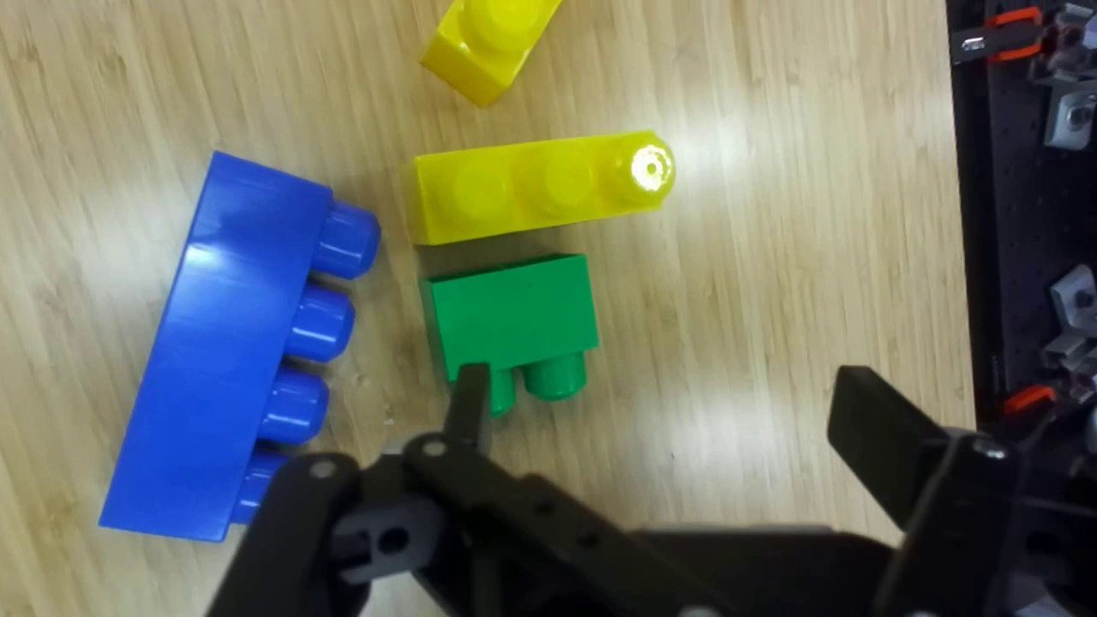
A string stretched from the blue brick at [224, 343] to the green brick at [514, 312] would measure 4 inches.
